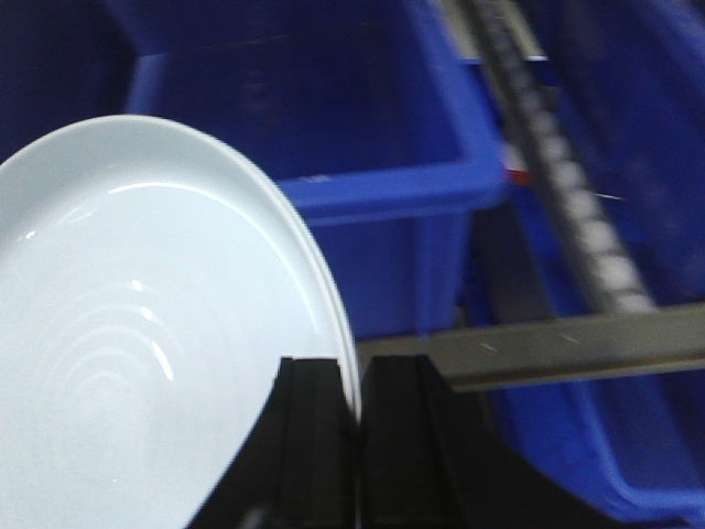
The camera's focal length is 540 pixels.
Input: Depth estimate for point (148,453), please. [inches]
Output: 5.9
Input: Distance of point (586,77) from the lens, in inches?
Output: 20.7
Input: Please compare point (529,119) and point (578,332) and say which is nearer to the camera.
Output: point (578,332)
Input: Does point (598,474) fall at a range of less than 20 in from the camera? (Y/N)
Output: N
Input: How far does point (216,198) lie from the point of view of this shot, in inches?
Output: 6.2
